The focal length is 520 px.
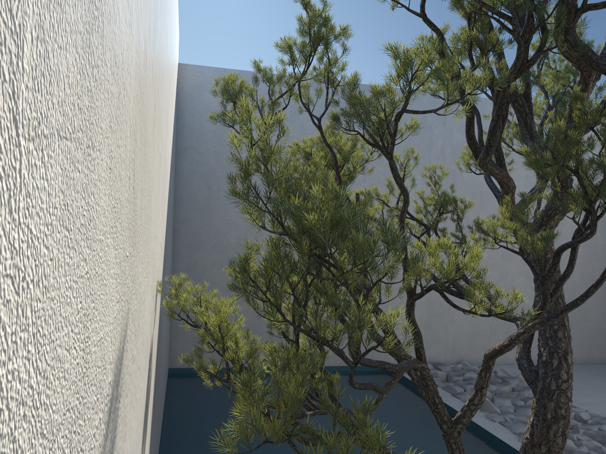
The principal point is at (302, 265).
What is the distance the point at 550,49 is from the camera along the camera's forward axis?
4.98 ft

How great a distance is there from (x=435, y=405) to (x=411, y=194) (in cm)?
339

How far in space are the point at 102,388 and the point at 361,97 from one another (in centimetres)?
112

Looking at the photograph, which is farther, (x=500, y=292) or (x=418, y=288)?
(x=418, y=288)

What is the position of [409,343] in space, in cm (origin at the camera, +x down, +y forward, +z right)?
(18, 117, 24)

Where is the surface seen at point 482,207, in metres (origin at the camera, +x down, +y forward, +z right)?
(-0.60, 5.40, 1.85)

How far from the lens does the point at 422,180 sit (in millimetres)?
5238

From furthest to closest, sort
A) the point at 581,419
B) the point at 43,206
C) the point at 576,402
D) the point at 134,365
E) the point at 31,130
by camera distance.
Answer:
1. the point at 576,402
2. the point at 581,419
3. the point at 134,365
4. the point at 43,206
5. the point at 31,130

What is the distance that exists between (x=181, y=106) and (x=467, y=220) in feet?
9.88

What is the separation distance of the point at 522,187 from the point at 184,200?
11.3 ft

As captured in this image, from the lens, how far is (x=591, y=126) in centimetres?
174

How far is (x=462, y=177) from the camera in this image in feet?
17.5

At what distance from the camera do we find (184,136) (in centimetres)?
471

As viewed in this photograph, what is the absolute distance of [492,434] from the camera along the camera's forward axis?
348 cm

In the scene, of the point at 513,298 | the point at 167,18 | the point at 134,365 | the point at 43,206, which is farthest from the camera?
the point at 167,18

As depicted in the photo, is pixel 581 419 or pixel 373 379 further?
pixel 373 379

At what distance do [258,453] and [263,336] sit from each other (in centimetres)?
191

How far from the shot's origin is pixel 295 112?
194 inches

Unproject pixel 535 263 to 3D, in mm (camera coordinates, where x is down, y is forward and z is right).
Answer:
(-4, 2344, 1040)

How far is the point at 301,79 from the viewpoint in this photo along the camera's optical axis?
199 cm

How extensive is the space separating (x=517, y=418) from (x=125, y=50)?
371 centimetres

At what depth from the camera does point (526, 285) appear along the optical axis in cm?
557

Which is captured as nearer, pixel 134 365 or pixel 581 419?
pixel 134 365
